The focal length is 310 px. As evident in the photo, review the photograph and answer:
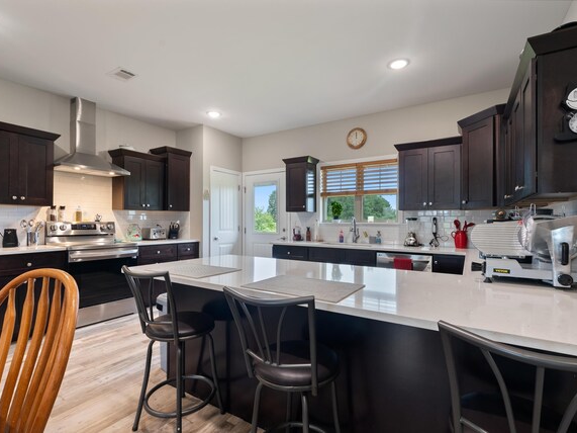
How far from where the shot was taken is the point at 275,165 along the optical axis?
558 centimetres

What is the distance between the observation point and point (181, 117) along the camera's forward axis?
4.81 metres

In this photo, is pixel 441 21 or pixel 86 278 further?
pixel 86 278

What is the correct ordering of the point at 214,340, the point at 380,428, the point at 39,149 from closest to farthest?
the point at 380,428 → the point at 214,340 → the point at 39,149

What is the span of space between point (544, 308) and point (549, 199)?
1498mm

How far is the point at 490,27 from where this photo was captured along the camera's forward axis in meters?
2.54

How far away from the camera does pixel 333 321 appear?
1.55m

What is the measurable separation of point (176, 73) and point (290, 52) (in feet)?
4.34

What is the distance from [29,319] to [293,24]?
2.62 metres

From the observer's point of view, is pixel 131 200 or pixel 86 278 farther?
pixel 131 200

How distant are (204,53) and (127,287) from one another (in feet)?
10.0

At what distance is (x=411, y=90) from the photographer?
3.76 metres

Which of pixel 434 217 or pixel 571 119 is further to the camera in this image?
pixel 434 217

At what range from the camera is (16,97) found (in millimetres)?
3653

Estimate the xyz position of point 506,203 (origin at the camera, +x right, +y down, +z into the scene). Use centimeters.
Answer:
(202, -12, 279)

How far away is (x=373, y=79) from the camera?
11.4 ft

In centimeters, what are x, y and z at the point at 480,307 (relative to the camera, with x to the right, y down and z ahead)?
(77, 36, 121)

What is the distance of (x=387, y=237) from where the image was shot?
14.7ft

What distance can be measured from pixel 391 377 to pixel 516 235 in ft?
3.45

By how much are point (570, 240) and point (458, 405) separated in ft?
3.57

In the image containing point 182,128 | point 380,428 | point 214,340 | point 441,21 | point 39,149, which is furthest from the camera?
point 182,128

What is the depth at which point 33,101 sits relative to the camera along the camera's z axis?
3784mm

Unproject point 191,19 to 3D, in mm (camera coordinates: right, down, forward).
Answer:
(-788, -1599, 2502)
